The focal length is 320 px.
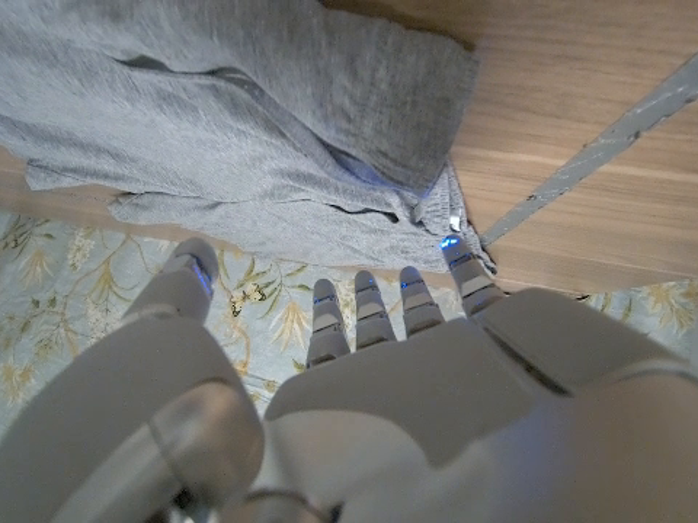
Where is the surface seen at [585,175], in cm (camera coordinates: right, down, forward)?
(14.5, -4.9, 20.7)

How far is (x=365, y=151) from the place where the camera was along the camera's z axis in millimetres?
154

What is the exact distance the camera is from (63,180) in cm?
35.8

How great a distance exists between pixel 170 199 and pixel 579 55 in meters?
0.395

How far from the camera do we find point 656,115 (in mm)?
154

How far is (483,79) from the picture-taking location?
0.492 ft

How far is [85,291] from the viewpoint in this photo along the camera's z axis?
2.510 ft

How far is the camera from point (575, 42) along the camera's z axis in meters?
0.127

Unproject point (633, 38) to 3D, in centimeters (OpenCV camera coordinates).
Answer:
(10.1, -7.3, 12.2)

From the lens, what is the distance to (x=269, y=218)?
0.380 meters

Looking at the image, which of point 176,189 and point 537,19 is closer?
point 537,19

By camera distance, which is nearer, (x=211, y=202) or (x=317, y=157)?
(x=317, y=157)

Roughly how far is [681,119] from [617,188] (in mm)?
68

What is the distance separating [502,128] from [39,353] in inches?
40.81

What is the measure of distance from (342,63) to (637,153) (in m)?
0.165

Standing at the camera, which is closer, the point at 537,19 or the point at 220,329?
the point at 537,19

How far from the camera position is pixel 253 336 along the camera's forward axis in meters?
0.709
